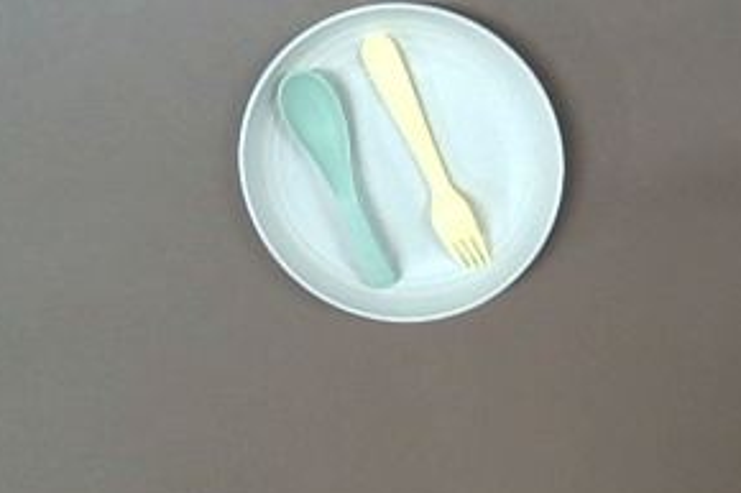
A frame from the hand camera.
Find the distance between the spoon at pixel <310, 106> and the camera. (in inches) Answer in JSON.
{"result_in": 23.9}
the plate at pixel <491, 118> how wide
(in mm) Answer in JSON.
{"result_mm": 200}
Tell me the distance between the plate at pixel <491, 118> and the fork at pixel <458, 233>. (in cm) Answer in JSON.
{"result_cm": 7.5}
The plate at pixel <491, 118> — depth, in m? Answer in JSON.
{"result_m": 0.609}
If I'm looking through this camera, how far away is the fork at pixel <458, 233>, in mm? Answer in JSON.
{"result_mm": 621}
